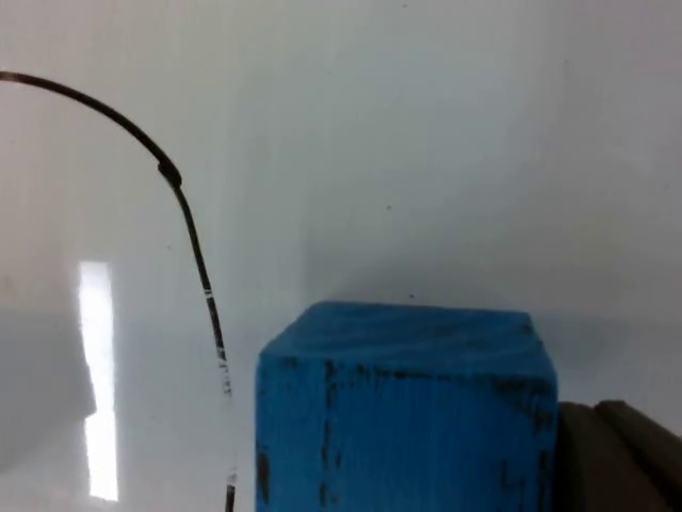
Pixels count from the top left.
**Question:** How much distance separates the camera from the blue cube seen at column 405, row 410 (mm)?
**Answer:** roughly 103mm

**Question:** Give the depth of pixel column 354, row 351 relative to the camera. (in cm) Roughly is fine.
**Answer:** roughly 11cm

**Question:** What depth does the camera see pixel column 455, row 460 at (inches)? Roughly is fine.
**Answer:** roughly 4in

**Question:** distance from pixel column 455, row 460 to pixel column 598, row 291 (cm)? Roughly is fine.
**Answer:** roughly 6cm

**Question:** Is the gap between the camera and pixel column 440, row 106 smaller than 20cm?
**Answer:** yes

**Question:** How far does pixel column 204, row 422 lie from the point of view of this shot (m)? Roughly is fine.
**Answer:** roughly 0.17m

